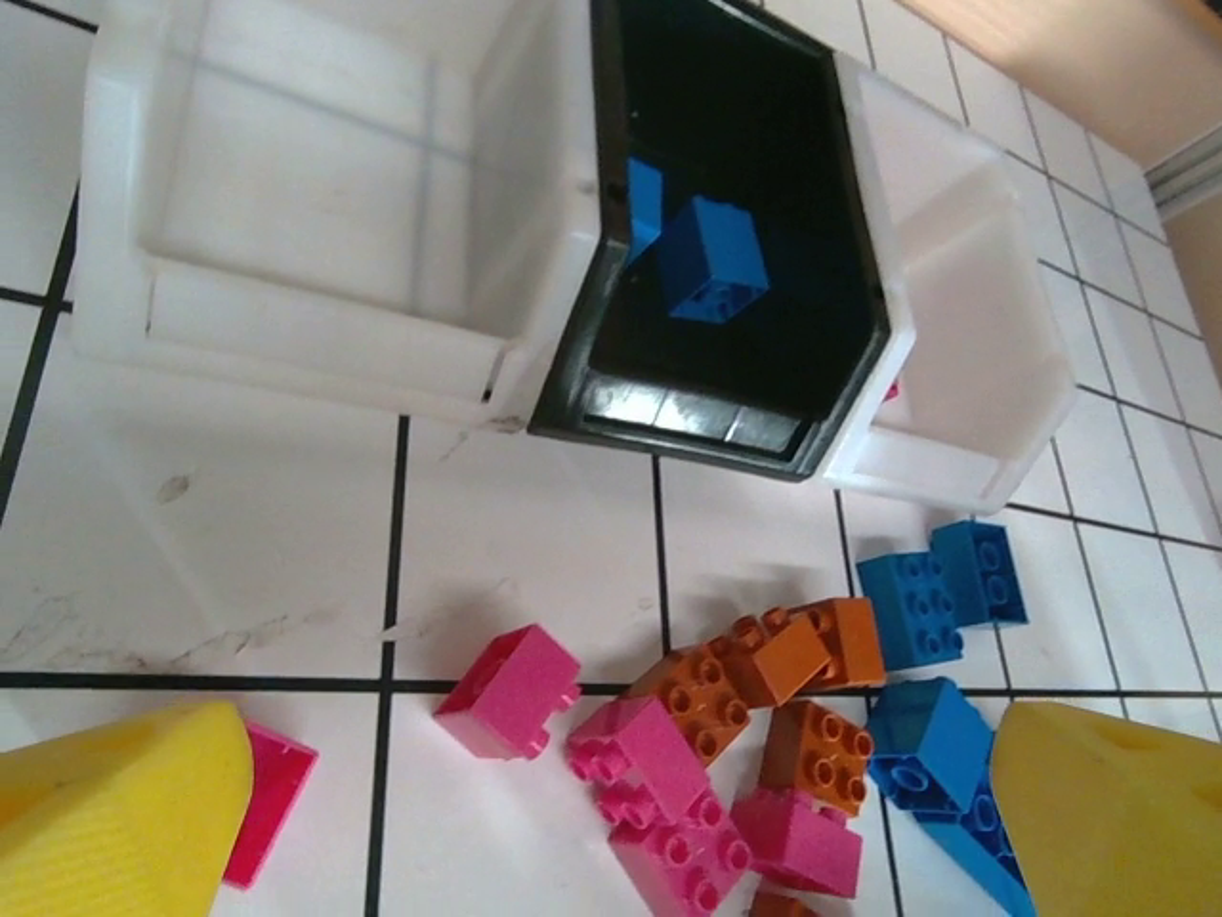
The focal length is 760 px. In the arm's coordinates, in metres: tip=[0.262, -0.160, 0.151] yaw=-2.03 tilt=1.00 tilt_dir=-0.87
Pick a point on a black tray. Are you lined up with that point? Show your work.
Black tray: pixel (764, 411)
Going straight down, the gripper lands at: (338, 768)
Error right in the picture ≈ 0.122 m
Error up in the picture ≈ 0.121 m
Picture right, in the arm's axes = (cos(yaw), sin(yaw)) = (cos(-2.03), sin(-2.03)) = (-0.443, -0.896)
Picture up, in the arm's axes = (-sin(yaw), cos(yaw)) = (0.896, -0.443)
Move = error right * picture right + error up * picture up = 0.122 * (-0.443, -0.896) + 0.121 * (0.896, -0.443) = (0.054, -0.163) m
Target = tip + move = (0.262, -0.160) + (0.054, -0.163) = (0.316, -0.323) m
Length of the move = sqrt(0.054^2 + (-0.163)^2) = 0.172 m
Lined up (within 0.02 m)? 0.172 >= 0.02, so no
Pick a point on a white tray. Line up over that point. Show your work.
White tray: pixel (965, 287)
Going straight down, the gripper lands at: (338, 768)
Error right in the picture ≈ 0.262 m
Error up in the picture ≈ 0.226 m
Picture right, in the arm's axes = (cos(yaw), sin(yaw)) = (cos(-2.03), sin(-2.03)) = (-0.443, -0.896)
Picture up, in the arm's axes = (-sin(yaw), cos(yaw)) = (0.896, -0.443)
Move = error right * picture right + error up * picture up = 0.262 * (-0.443, -0.896) + 0.226 * (0.896, -0.443) = (0.086, -0.335) m
Target = tip + move = (0.262, -0.160) + (0.086, -0.335) = (0.348, -0.495) m
Length of the move = sqrt(0.086^2 + (-0.335)^2) = 0.346 m
Lined up to begin with (within 0.02 m)? 0.346 >= 0.02, so no
